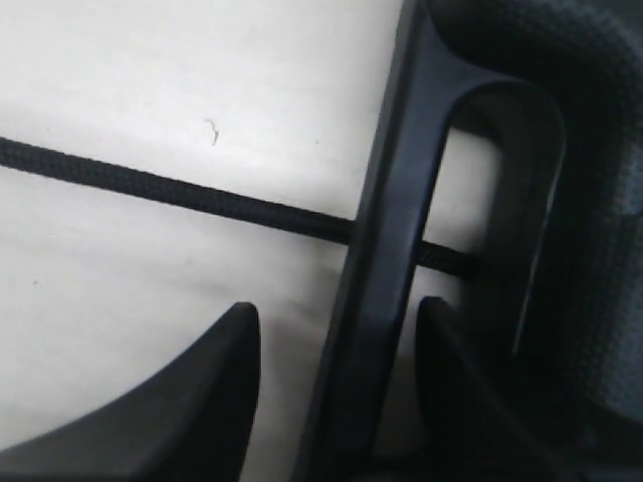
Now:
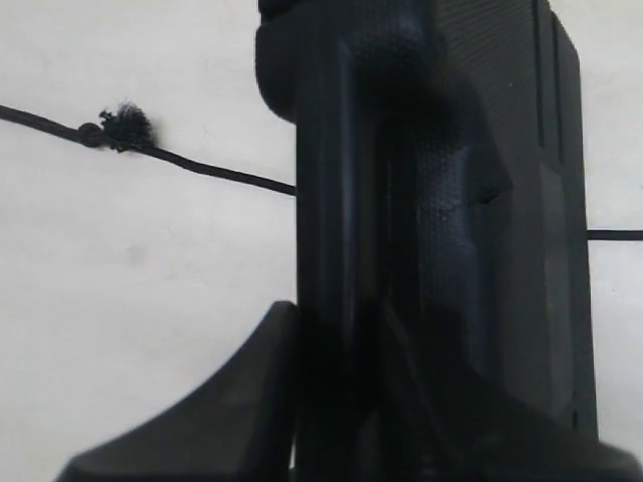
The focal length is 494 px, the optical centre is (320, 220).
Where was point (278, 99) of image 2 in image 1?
moved
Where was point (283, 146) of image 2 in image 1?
[53, 56]
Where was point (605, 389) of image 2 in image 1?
out of view
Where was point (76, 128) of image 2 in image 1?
out of view
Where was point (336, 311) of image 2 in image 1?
moved
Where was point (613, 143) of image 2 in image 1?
out of view
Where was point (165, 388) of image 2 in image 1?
out of view
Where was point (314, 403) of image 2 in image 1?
moved
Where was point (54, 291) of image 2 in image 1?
out of view
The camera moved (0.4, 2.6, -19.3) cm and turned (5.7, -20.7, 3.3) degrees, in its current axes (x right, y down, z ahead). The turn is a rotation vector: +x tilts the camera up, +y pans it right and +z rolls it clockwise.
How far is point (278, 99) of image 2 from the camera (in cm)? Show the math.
In image 1: it moved, so can't triangulate
Depth ~ 12.7 cm
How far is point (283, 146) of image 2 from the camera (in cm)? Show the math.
In image 1: (53, 56)
Lens distortion: small
With the camera's turn undone = (53, 56) rotated by (-5.7, 20.7, -3.3) degrees = (251, 133)
Disparity in x = 251 - 283 = -32 px
Pixels from centre = 251 - 320 = -69 px
Depth = (focal length * move right - pixels from centre * move ahead) / disparity = (494 * 0.4 - (-69) * (-19.3)) / (-32) = (197.6 - 1331.7) / (-32) = -1134.1 / (-32) = 35.4 cm
